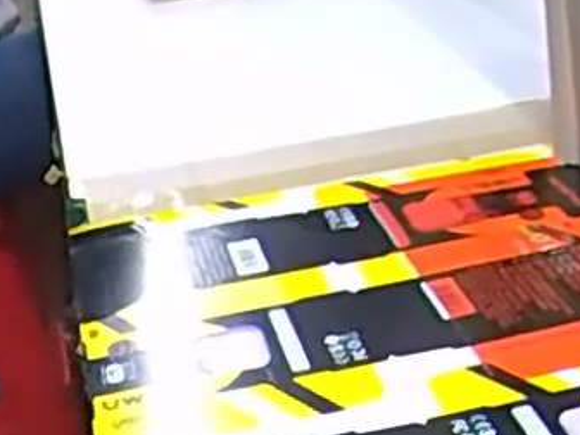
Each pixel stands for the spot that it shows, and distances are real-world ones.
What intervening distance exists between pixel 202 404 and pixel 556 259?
172mm

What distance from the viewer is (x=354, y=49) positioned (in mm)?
904

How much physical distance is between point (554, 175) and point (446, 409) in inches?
7.53

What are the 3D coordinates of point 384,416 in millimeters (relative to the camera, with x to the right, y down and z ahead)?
(34, 73, 393)

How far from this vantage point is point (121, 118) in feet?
3.836

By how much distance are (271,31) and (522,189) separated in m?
0.457

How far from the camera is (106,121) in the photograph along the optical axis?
118.6 cm

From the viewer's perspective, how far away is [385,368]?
1.373ft

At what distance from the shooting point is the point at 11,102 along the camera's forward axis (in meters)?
1.264

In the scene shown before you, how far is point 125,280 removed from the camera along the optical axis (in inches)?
20.26

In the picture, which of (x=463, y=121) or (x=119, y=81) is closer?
(x=463, y=121)

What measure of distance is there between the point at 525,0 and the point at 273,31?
21.4 cm

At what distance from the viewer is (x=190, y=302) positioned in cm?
48.5

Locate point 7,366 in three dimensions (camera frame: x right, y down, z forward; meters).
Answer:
(-0.374, 0.198, 1.448)

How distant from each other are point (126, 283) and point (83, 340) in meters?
0.060

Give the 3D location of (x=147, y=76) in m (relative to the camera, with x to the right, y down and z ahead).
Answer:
(-0.143, -0.141, 1.114)

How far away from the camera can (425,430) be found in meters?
0.385

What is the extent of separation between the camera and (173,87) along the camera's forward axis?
1.095 meters

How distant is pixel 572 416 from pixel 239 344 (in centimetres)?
13.7
